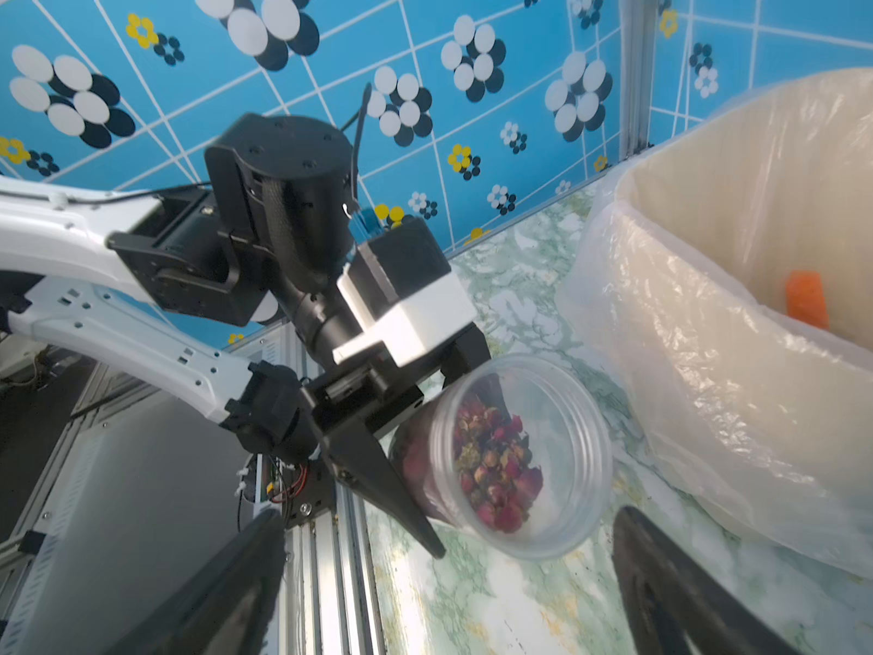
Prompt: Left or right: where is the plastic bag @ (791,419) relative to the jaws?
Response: right

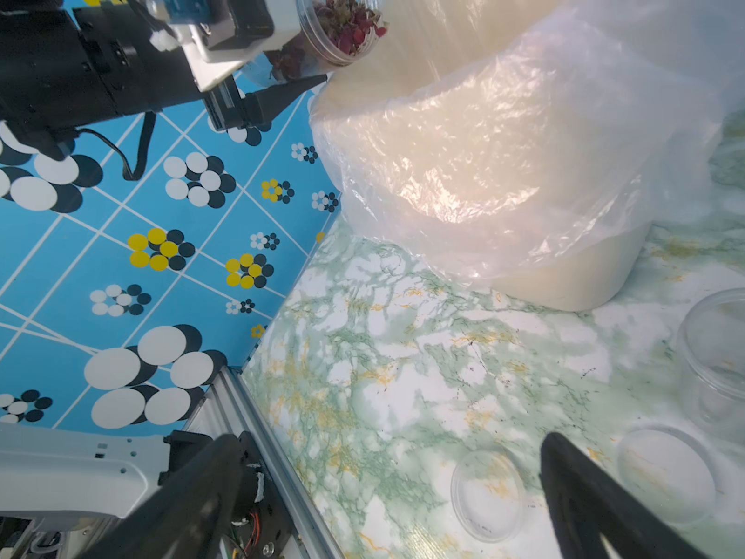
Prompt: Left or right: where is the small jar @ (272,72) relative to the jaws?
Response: left

